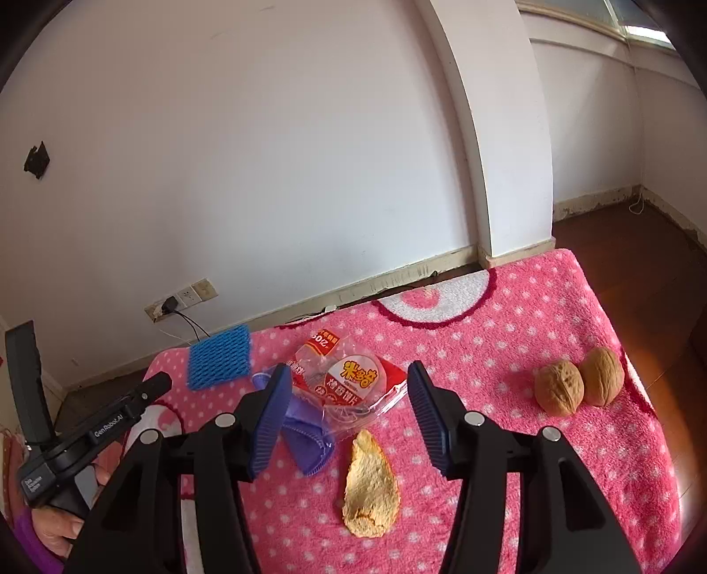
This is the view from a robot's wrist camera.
Using depth, how far is the orange peel seen at 370,486 from the spot at pixel 422,322? Tell me briefly.
About 13.0 centimeters apart.
Please tell me the depth of the purple bag seen at 305,442 as seen from the camera. Answer in a sentence.
Its depth is about 16.0 centimeters.
Depth to the spot at pixel 308,270, please. Tell me briefly.
About 93.8 centimeters from the camera.
Estimate the camera's range to the orange peel seen at 370,486. Tell me briefly.
Close to 13.9 centimeters.
Depth of the spot at pixel 204,248 from the viewer? Tell me briefly.
Depth: 84.2 centimeters.
